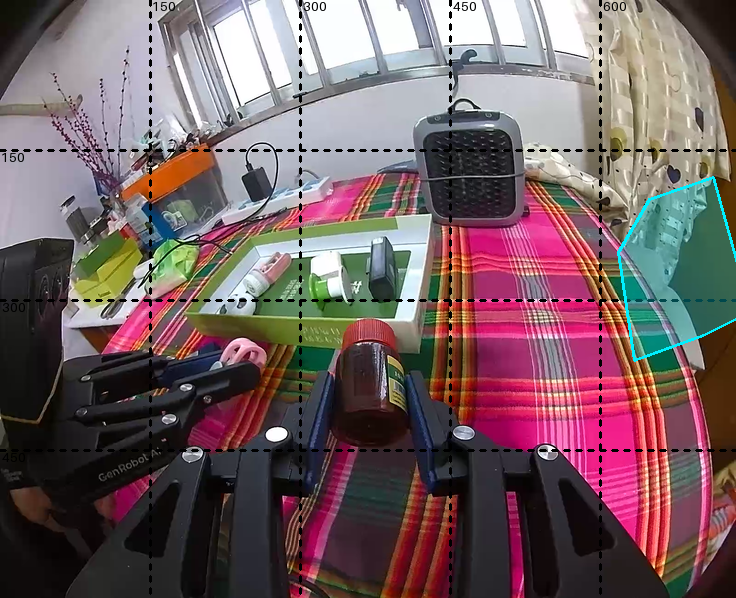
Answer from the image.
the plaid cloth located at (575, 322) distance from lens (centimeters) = 17
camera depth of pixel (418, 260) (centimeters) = 28
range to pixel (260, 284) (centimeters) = 29
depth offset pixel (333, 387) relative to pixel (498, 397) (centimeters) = -4
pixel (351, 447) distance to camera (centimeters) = 16
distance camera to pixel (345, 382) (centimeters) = 11
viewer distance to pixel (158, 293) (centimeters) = 38
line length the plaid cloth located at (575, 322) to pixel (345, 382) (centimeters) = 18
